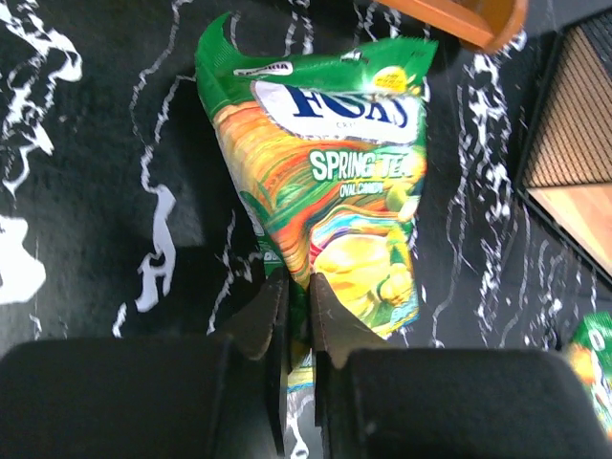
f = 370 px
Which lies at the greater depth: the point at (153, 19) or the point at (10, 183)?
point at (153, 19)
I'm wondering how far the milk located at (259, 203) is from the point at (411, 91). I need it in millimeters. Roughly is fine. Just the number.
not in the image
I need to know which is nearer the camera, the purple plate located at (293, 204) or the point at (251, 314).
no purple plate visible
depth from camera for the yellow-green candy bag located at (335, 191)
I need it in millimeters. Roughly is fine. Just the number.
145
